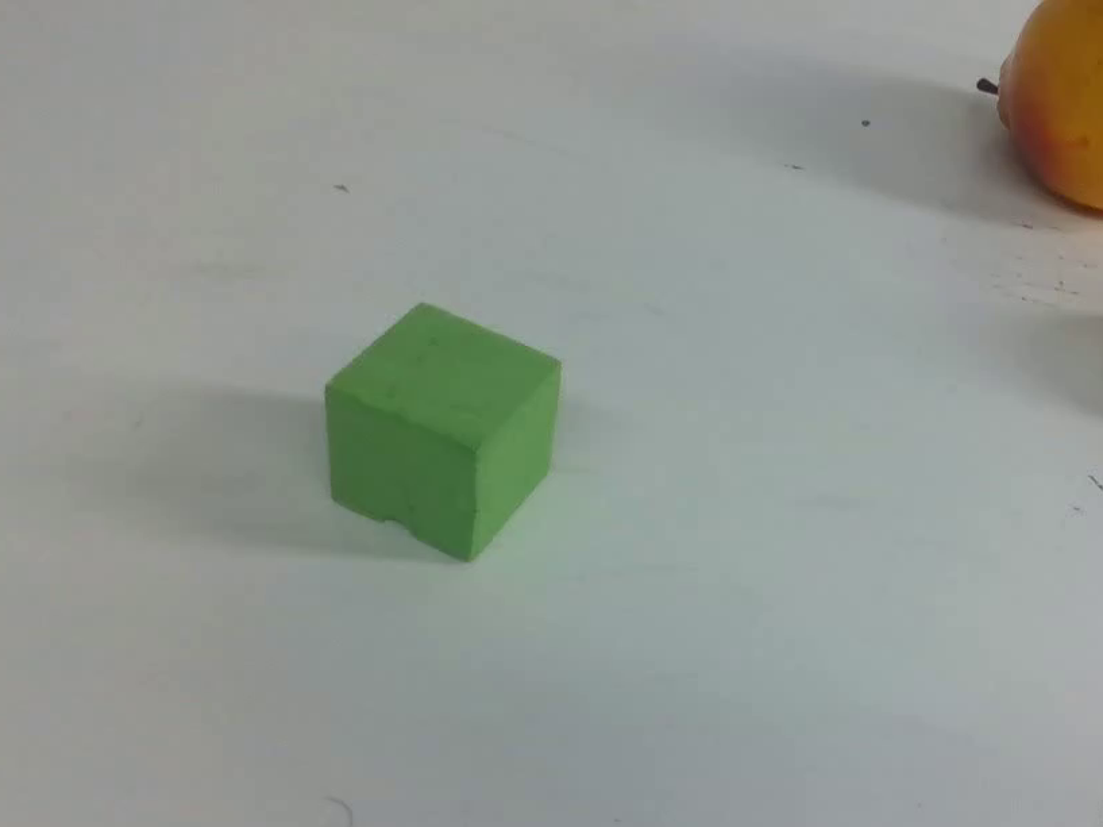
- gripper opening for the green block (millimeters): 52
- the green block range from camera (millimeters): 236
